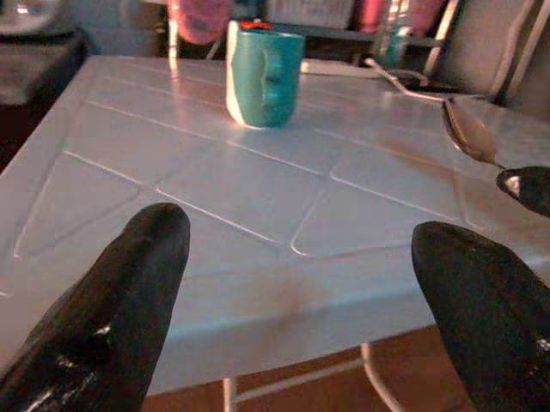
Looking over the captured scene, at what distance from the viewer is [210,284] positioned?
0.168 metres

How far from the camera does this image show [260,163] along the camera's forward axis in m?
0.302

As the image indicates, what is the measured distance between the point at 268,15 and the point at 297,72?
1.730 feet

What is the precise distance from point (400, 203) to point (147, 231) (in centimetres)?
22.2

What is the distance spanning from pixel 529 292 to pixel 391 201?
208mm

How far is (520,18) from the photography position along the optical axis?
0.789 m

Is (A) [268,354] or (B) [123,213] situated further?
(B) [123,213]

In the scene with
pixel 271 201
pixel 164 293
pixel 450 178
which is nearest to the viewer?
pixel 164 293

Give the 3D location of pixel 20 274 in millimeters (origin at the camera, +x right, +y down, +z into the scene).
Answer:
(-120, 33, 159)

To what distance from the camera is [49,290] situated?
0.503 ft

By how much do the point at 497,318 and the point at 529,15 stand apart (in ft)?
3.229

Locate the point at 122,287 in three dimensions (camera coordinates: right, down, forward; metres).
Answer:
(-0.029, 0.015, 0.064)

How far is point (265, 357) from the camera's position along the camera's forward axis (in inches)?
6.58

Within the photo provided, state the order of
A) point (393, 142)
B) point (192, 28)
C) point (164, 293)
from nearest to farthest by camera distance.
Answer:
point (164, 293) → point (393, 142) → point (192, 28)

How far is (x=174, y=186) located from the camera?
24.8 cm

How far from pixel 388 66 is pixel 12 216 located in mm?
855

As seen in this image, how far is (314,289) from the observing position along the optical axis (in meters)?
0.175

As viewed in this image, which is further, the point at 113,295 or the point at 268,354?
the point at 268,354

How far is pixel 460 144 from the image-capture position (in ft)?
0.881

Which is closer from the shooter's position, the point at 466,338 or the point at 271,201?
the point at 466,338

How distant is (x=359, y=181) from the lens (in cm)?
29.2

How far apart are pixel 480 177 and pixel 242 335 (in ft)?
0.930

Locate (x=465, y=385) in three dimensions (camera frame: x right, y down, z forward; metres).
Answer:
(0.039, 0.039, 0.073)
